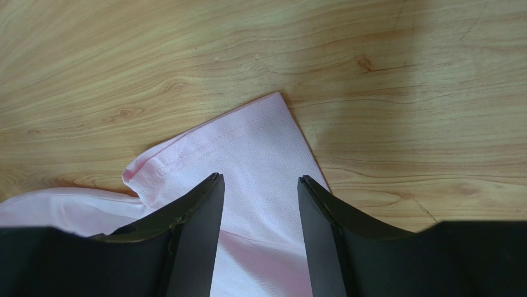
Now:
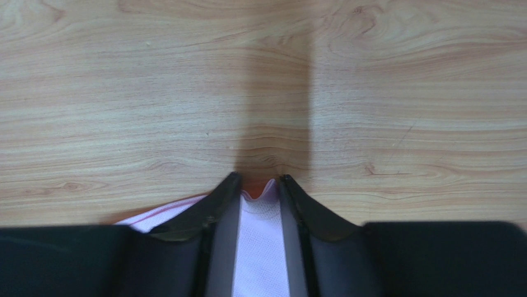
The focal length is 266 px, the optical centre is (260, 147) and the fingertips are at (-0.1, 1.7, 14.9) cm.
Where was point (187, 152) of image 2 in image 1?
[187, 71]
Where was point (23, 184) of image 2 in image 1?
[99, 114]
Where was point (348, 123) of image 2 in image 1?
[323, 7]
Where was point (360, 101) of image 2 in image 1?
out of view
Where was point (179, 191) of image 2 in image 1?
[191, 111]
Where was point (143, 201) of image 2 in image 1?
[170, 123]
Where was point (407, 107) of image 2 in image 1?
out of view
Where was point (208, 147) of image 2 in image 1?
[200, 62]
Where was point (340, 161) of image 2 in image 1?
[326, 58]
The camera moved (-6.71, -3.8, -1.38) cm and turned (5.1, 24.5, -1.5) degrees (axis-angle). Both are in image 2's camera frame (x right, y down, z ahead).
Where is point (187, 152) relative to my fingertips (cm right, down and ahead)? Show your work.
In image 1: (187, 71)
Lens distortion: small
Corrected for the turn = (187, 71) rotated by (-5.1, -24.5, 1.5) degrees = (45, 77)
Shift in x = 45 - 187 = -142 px
Pixels from centre = 45 - 260 = -215 px
Depth = (focal length × move right - pixels from centre × move ahead) / shift = (266 × (-6.71) - (-215) × (-1.38)) / (-142) = (-1784.86 - 296.7) / (-142) = -2081.56 / (-142) = 14.7 cm
Right of the camera = (x - centre x) × depth / focal length = (187 - 260) × 14.7 / 266 = -4.0 cm
Down from the camera = (y - centre y) × depth / focal length = (152 - 147) × 14.7 / 266 = 0.3 cm
From the fingertips = (right, down, depth) - fingertips = (-4.0, 0.3, 14.7) - (-0.1, 1.7, 14.9) = (-3.9, -1.4, -0.2) cm
Would the fingertips close on that exact spot? maybe
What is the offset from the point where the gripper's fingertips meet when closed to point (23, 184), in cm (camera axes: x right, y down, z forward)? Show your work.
In image 1: (99, 114)
Lens distortion: small
Corrected for the turn = (99, 114) rotated by (-5.1, -24.5, 1.5) degrees = (-125, 119)
Shift in x = -125 - 23 = -148 px
Pixels from centre = -125 - 260 = -385 px
Depth = (focal length × move right - pixels from centre × move ahead) / shift = (266 × (-6.71) - (-385) × (-1.38)) / (-148) = (-1784.86 - 531.3) / (-148) = -2316.16 / (-148) = 15.6 cm
Right of the camera ≈ -14.1 cm
Down from the camera ≈ 2.2 cm
From the fingertips = (right, down, depth) - fingertips = (-14.1, 2.2, 15.6) - (-0.1, 1.7, 14.9) = (-14.0, 0.5, 0.7) cm
Would the fingertips close on that exact spot? no
